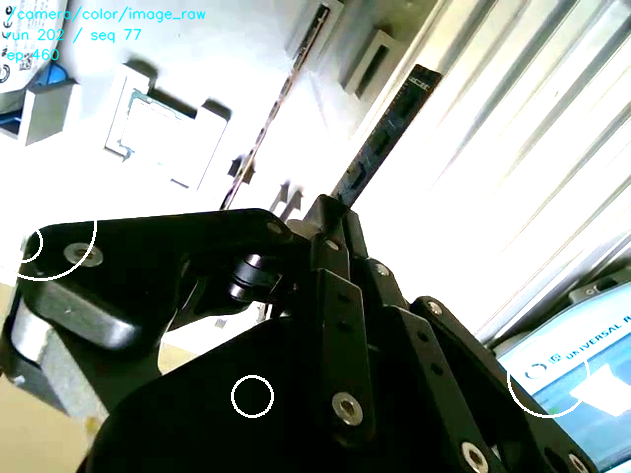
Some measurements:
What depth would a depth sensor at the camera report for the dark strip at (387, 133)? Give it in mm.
142 millimeters

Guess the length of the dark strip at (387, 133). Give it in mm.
56 millimeters

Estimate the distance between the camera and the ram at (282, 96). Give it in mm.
231 millimeters

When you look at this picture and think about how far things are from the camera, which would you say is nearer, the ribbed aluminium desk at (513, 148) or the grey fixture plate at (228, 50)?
the grey fixture plate

